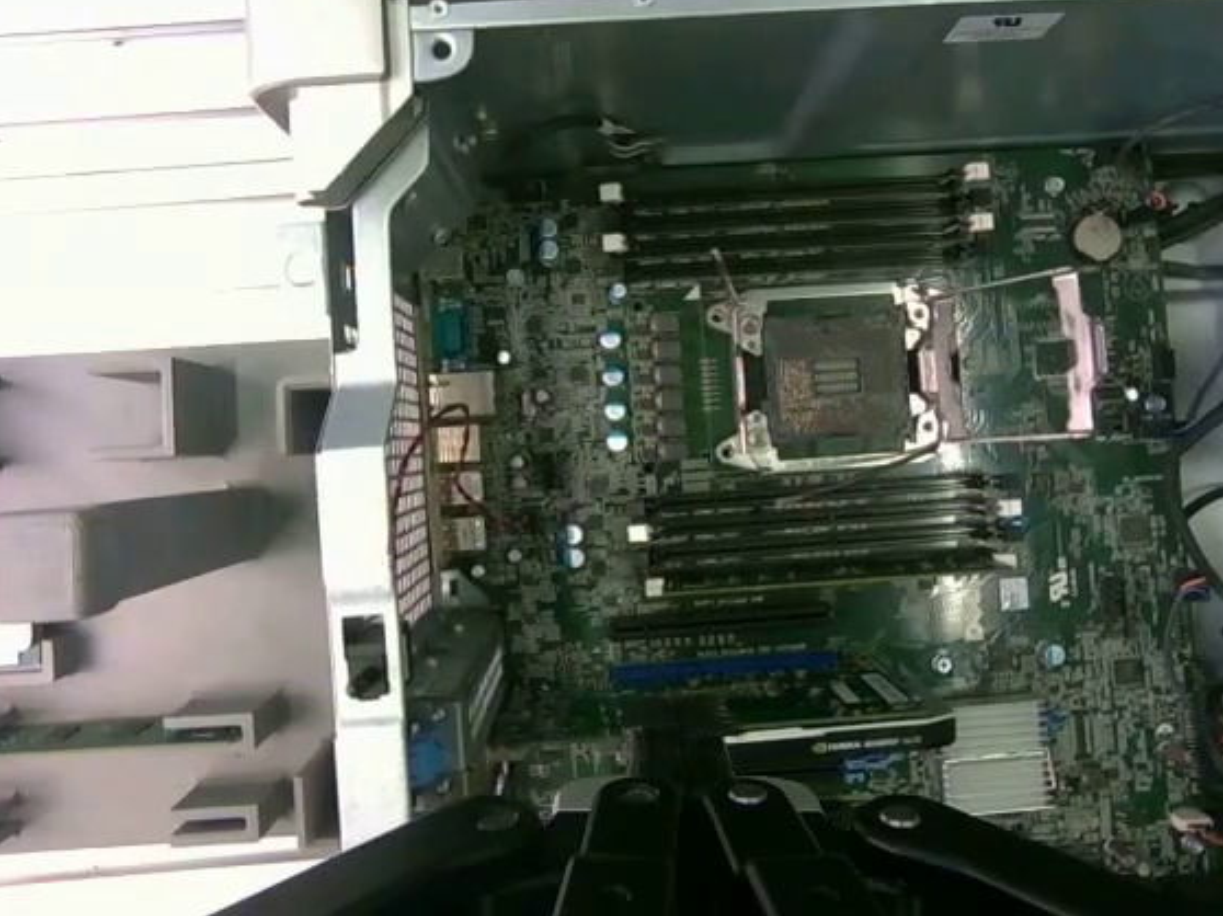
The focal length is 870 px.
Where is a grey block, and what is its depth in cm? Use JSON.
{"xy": [64, 566], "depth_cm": 22.5}
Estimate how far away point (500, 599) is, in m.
0.35
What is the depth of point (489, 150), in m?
0.32
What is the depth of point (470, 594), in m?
0.34
